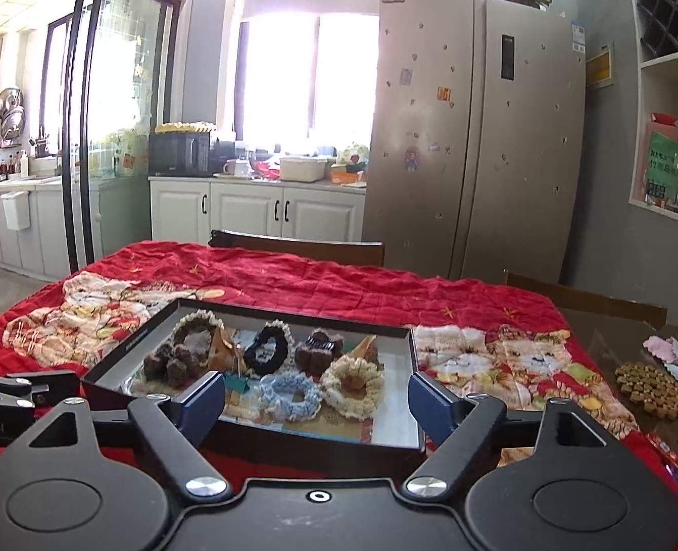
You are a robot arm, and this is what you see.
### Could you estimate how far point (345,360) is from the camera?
1.3 feet.

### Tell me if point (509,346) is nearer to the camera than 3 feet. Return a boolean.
True

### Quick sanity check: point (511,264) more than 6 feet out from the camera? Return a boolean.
False

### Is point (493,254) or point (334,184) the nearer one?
Point (493,254).

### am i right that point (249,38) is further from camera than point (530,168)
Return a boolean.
True

